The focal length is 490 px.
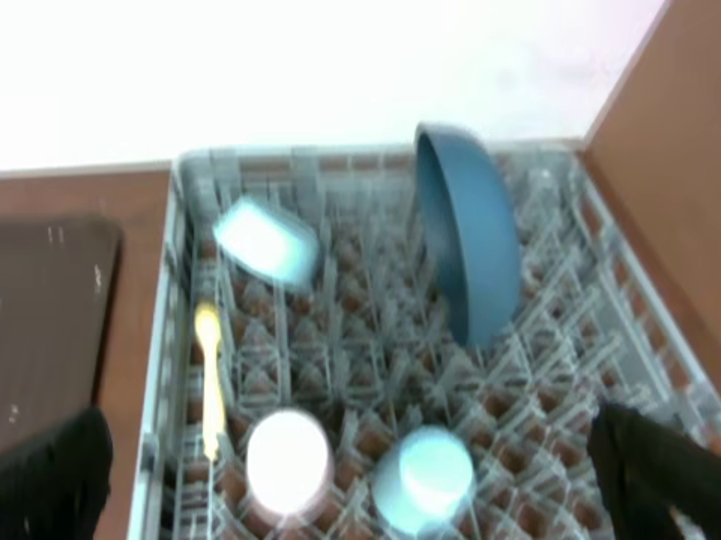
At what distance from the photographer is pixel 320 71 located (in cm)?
61.0

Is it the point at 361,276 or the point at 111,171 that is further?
the point at 111,171

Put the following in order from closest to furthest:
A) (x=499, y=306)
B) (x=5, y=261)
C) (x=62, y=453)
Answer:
(x=62, y=453)
(x=499, y=306)
(x=5, y=261)

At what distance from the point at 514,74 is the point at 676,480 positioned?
0.692 meters

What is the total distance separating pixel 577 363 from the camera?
53.9 centimetres

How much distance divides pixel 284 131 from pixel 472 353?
38.6 centimetres

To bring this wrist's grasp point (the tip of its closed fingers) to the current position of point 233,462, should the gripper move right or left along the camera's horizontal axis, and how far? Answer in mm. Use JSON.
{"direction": "left", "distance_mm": 113}

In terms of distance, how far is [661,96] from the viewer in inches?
25.49

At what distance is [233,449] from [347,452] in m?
0.107

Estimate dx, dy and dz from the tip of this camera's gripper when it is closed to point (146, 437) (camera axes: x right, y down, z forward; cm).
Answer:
(-16.1, 9.4, 27.2)

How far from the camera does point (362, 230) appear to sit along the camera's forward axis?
620mm

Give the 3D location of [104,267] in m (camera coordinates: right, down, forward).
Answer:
(-0.304, -0.003, 0.563)

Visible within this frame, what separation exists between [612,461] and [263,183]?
551mm

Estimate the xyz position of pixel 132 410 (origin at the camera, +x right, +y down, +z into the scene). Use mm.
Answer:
(-226, 139, 473)

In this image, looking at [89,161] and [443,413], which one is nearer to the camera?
[443,413]

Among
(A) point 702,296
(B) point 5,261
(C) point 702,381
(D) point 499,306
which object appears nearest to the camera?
(D) point 499,306

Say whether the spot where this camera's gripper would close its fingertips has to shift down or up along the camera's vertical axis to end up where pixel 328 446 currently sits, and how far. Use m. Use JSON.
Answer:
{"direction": "down", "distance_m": 0.093}

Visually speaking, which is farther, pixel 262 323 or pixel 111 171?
pixel 111 171

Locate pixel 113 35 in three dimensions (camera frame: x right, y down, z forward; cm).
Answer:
(-27.5, -26.1, 52.5)

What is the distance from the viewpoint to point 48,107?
22.58 inches

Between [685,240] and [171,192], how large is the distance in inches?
24.70

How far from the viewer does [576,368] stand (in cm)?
53.4

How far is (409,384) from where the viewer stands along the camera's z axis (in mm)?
505

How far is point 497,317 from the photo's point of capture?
1.220ft

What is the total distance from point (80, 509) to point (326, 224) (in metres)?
0.536

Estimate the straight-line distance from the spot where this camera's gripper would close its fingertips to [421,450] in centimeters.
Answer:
30.3

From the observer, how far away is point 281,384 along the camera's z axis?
1.609 feet
